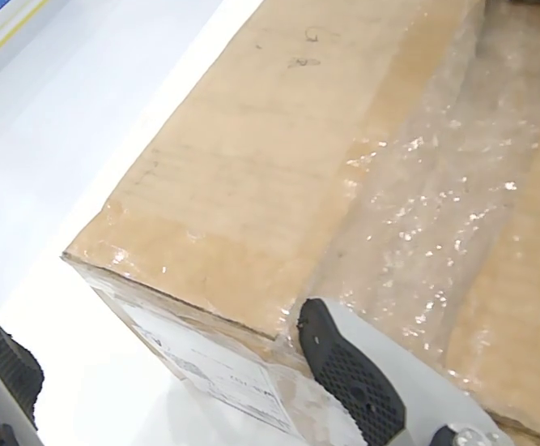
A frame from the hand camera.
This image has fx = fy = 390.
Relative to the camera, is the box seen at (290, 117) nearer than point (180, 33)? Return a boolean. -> true
